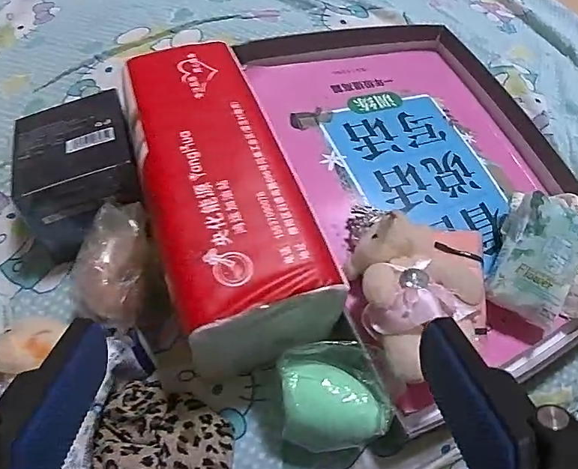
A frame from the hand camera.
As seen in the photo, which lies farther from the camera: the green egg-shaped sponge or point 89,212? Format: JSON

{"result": "point 89,212"}

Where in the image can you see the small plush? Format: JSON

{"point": [23, 342]}

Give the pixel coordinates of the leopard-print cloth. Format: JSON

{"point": [160, 455]}

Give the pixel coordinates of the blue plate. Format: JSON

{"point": null}

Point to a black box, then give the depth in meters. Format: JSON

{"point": [72, 155], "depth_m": 0.242}

